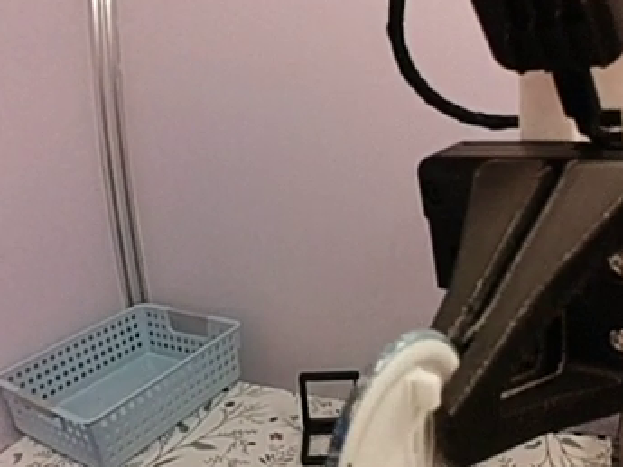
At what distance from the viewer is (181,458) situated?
67.4 centimetres

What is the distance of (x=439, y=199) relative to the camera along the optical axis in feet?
0.59

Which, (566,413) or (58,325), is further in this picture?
(58,325)

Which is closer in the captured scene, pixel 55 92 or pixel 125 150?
pixel 55 92

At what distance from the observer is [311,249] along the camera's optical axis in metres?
0.82

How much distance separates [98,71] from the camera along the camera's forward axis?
87.6 cm

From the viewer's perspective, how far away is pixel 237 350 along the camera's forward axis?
84.6cm

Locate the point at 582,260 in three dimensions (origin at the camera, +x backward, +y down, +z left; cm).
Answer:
(-12.0, 0.5, -5.6)

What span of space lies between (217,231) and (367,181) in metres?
0.25

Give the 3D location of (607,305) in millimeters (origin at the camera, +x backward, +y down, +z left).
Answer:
(-136, 17, -71)

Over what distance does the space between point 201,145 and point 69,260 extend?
25.5 centimetres

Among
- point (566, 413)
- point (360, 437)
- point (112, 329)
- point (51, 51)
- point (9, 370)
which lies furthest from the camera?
point (112, 329)

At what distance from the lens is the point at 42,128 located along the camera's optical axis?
0.80m

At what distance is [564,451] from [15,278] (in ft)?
2.37

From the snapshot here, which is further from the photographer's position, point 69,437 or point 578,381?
point 69,437

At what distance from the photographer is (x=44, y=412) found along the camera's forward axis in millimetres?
661

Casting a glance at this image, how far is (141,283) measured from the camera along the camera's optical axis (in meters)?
0.97

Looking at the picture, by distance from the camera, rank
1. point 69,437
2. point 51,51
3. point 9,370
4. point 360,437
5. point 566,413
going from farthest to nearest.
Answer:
point 51,51
point 9,370
point 69,437
point 566,413
point 360,437

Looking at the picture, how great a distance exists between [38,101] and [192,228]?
0.29 metres

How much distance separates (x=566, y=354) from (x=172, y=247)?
0.83 meters

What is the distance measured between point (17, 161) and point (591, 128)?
0.77 meters

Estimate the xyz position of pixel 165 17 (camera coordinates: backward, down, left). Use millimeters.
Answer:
(-824, -307, 209)

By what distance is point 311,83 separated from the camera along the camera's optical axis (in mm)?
755
